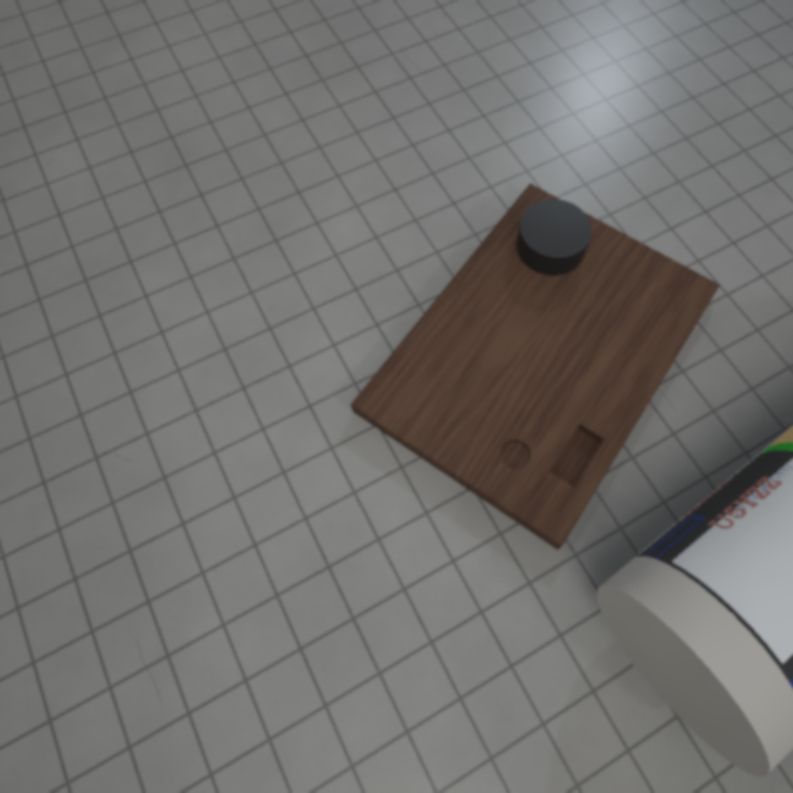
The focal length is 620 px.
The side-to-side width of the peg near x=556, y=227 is 0.031 m.
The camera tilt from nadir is 23°.
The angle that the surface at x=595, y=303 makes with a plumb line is 90°.
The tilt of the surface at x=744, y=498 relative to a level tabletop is 57°.
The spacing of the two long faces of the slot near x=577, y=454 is 0.011 m.
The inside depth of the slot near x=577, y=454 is 0.005 m.
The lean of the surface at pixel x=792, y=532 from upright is 67°.
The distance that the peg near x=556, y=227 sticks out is 0.013 m.
